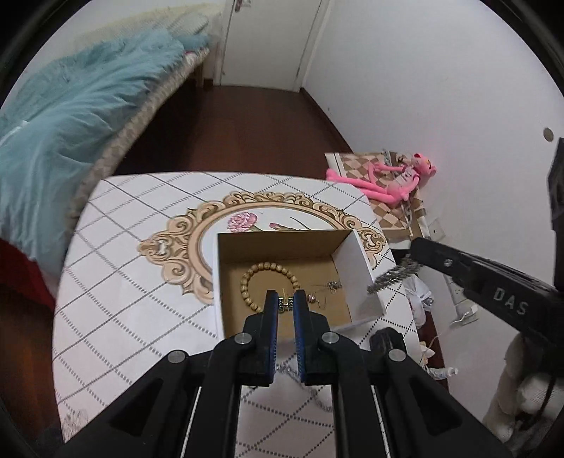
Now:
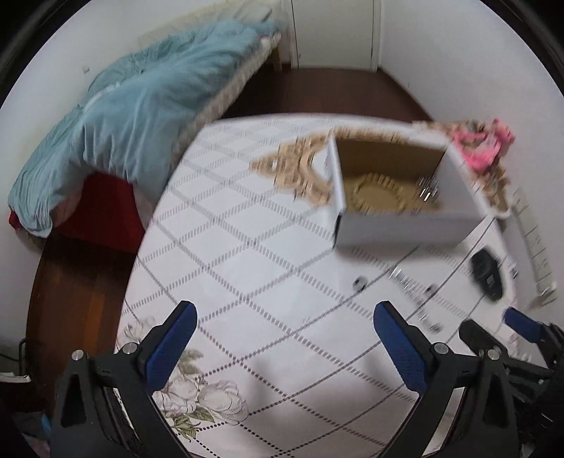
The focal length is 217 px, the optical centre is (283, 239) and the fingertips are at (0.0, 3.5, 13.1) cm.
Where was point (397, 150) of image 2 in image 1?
[294, 238]
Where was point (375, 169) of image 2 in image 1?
[268, 255]
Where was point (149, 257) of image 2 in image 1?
[62, 350]
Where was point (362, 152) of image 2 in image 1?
[253, 244]
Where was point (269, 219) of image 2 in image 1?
[159, 317]
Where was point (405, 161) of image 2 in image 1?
[302, 245]
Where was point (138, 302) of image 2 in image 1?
[68, 396]
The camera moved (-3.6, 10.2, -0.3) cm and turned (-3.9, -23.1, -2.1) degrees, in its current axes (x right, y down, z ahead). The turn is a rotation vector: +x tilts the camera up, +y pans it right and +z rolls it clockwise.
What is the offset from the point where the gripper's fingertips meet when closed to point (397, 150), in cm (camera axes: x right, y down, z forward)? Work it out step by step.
Same point in image 1: (294, 238)
Lens distortion: too large to triangulate
Depth ≈ 24.4 cm
Right of the camera ≈ 15.3 cm
Down from the camera ≈ -12.0 cm
Offset = (right, down, depth) − fingertips = (15.3, -12.0, 24.4) − (0.0, 3.5, 13.1) = (15.3, -15.5, 11.3) cm
Between the fingers? no
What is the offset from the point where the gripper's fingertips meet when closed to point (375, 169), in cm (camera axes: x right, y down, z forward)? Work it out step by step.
Same point in image 1: (268, 255)
Lens distortion: too large to triangulate
Depth ≈ 27.8 cm
Right of the camera ≈ 13.1 cm
Down from the camera ≈ -9.9 cm
Offset = (right, down, depth) − fingertips = (13.1, -9.9, 27.8) − (0.0, 3.5, 13.1) = (13.1, -13.4, 14.7) cm
Between the fingers? no
